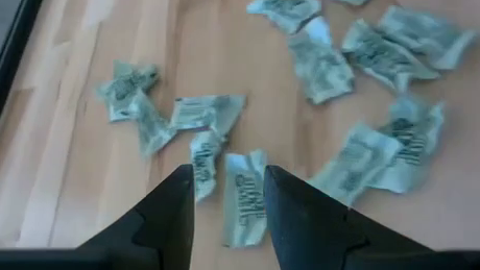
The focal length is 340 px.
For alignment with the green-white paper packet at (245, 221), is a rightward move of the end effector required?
Yes
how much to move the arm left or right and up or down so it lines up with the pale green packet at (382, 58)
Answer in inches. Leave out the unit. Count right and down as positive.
(3.9, -0.9)
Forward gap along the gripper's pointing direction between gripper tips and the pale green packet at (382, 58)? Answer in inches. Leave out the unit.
4.1
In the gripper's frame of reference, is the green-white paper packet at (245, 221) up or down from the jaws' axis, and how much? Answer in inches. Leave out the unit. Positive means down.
2.8
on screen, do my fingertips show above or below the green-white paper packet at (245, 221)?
Above
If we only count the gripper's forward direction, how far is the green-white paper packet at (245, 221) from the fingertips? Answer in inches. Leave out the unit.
2.9
